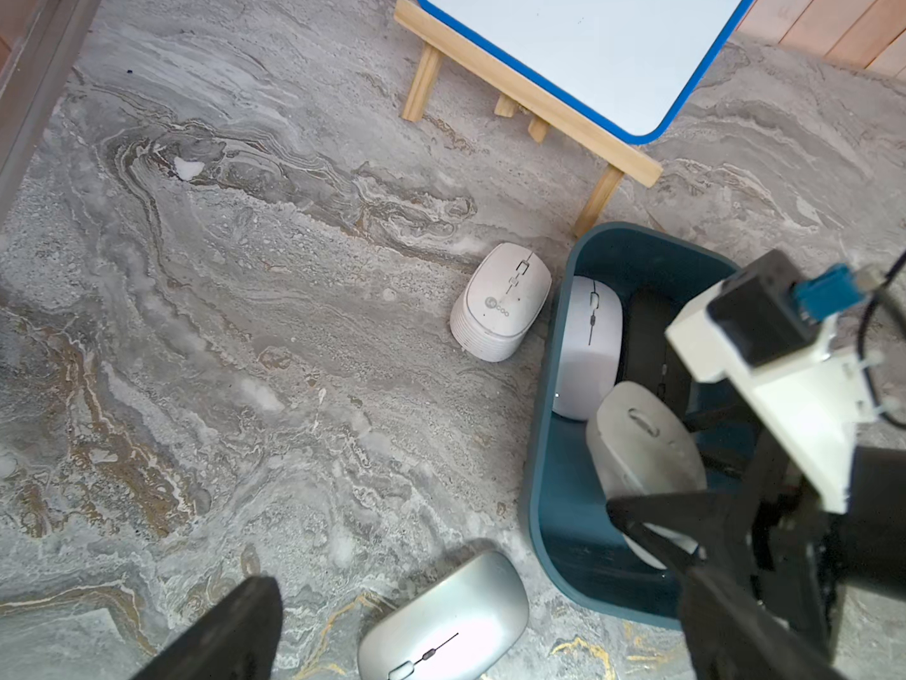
Operator: If the image is covered over from the top downward, is the wooden easel hidden before the white mouse at pixel column 591, row 343?
Robot: Yes
Operator: To approach the white mouse at pixel column 591, row 343 from its side facing away from the gripper, should you come in from the right or left, in the camera's view?
Robot: Right
Operator: Suppose the silver mouse at pixel column 443, row 637 leans over sideways onto the white mouse at pixel column 591, row 343. Which side of the silver mouse at pixel column 443, row 637 should be propped, right or left, camera's view?
Robot: Right
Operator: Which side edge of the frame is the dark teal storage box at pixel column 625, row 255 farthest from: left or right?
Robot: Left
Operator: If the image is read out row by row starting from the top, is the silver mouse at pixel column 443, row 637 reached after the white mouse at pixel column 591, row 343?
Robot: Yes
Operator: Turn the image a quarter turn anticlockwise: which of the wooden easel or the silver mouse at pixel column 443, row 637 is then nearer the left-hand edge?
Robot: The wooden easel
